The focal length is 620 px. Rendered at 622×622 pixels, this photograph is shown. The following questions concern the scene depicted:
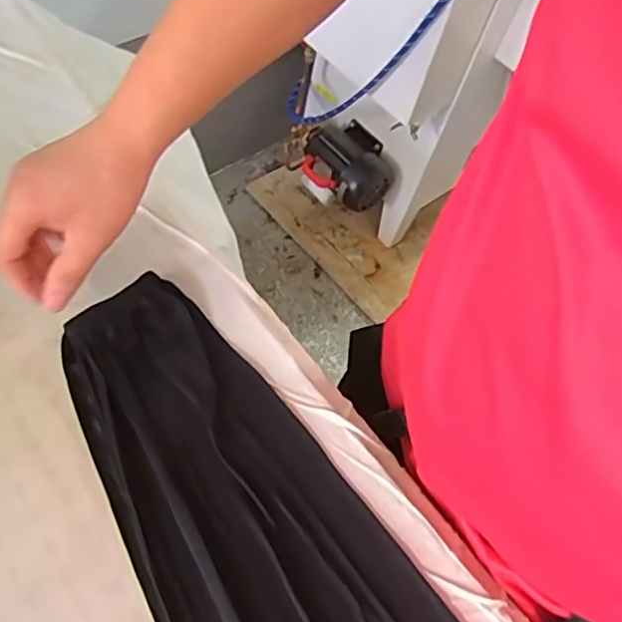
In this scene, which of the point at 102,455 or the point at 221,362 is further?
the point at 221,362

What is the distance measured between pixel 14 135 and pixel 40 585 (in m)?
0.414

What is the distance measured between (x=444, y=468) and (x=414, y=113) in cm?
96.9

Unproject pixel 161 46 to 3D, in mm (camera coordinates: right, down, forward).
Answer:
(-91, -161, 372)

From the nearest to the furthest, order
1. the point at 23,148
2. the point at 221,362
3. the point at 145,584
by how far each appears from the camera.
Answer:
1. the point at 145,584
2. the point at 221,362
3. the point at 23,148

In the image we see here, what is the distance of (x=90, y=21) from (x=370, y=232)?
0.881m

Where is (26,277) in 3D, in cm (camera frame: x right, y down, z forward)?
(-19.9, -2.3, 41.7)

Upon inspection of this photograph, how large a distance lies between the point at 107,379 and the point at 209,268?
0.136 metres

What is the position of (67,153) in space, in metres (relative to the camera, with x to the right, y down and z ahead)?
(-0.155, -0.100, 0.382)

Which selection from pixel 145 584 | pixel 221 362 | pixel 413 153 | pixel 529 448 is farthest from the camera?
pixel 413 153

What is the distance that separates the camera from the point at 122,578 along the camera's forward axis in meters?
0.372

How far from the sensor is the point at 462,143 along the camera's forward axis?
148.5cm

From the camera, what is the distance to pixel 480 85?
131.5 centimetres

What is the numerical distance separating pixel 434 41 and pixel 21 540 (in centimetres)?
100.3

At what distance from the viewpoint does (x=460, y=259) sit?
35.6 cm

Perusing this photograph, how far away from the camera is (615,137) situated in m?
0.216

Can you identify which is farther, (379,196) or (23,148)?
(379,196)

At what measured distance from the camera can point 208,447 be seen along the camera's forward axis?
1.388 ft

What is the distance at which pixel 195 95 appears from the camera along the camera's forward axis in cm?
39.5

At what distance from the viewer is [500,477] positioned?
1.065ft

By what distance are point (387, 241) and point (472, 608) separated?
1.399 metres

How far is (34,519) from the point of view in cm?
38.2

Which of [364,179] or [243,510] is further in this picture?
[364,179]
